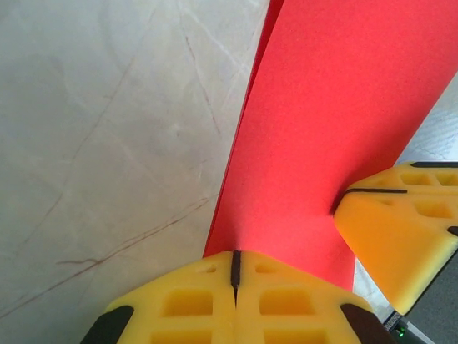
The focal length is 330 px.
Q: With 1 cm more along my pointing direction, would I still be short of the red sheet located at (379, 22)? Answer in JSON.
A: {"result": true}
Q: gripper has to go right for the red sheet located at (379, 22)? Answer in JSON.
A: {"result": true}
